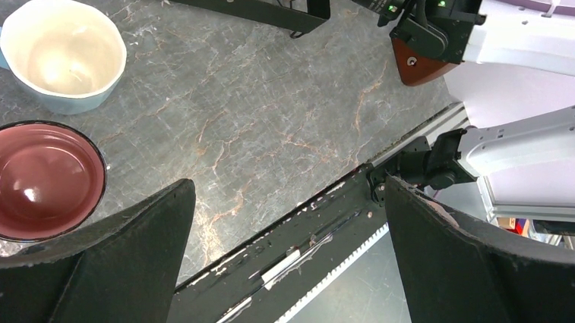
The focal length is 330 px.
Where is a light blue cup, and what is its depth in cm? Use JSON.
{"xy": [58, 42], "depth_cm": 31.3}
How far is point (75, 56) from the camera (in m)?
0.34
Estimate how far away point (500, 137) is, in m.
0.46
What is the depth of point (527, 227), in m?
0.90
